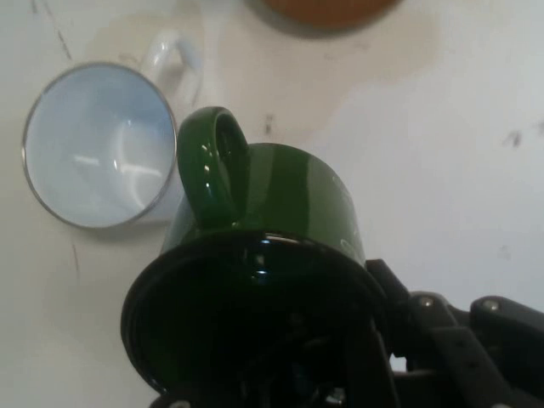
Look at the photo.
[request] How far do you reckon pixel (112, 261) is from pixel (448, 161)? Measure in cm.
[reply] 26.6 centimeters
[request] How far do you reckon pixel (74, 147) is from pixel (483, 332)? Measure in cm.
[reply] 29.3 centimeters
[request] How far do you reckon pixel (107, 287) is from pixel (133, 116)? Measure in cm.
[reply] 14.2 centimeters
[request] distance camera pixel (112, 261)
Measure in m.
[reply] 0.413 meters
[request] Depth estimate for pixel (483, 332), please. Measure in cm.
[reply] 14.0 centimeters
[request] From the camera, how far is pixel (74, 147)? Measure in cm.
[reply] 35.1 centimeters
